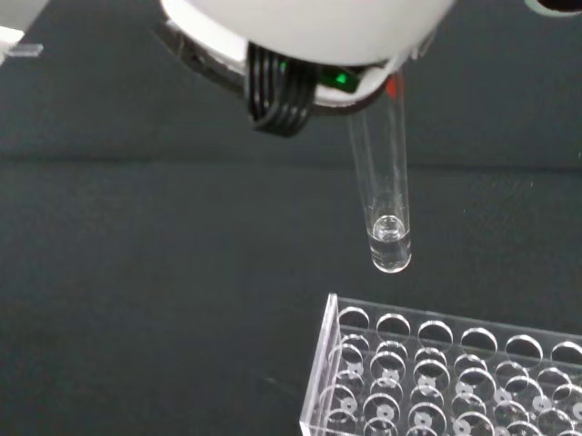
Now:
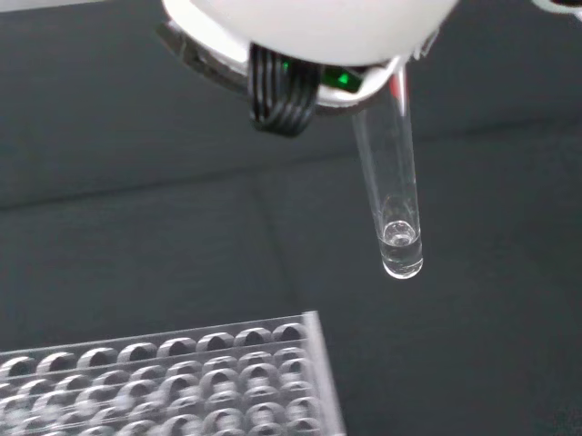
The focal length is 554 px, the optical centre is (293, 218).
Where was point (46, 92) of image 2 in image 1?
[427, 56]
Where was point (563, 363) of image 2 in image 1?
out of view
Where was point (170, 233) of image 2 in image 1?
[564, 225]
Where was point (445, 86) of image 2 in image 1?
out of view
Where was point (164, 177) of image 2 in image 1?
[555, 162]
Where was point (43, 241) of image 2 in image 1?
[425, 203]
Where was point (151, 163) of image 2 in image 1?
[540, 143]
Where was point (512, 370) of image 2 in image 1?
out of view
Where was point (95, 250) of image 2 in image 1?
[480, 224]
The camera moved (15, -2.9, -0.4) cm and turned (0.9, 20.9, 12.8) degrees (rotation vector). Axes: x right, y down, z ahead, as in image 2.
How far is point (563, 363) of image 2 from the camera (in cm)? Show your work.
In image 1: out of view, so can't triangulate
Depth ~ 42.7 cm
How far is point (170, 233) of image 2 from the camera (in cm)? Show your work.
In image 1: (564, 225)
Lens distortion: small
With the camera's turn undone = (564, 225) rotated by (-0.9, -20.9, -12.8) degrees = (341, 200)
Parallax in x = 341 - 170 = 171 px
Pixels from centre = 341 - 293 = 48 px
Depth = (focal length * move right - pixels from centre * move ahead) / parallax = (554 * 15 - 48 * (-0.4)) / 171 = (8310 - (-19.2)) / 171 = 8329.2 / 171 = 48.7 cm
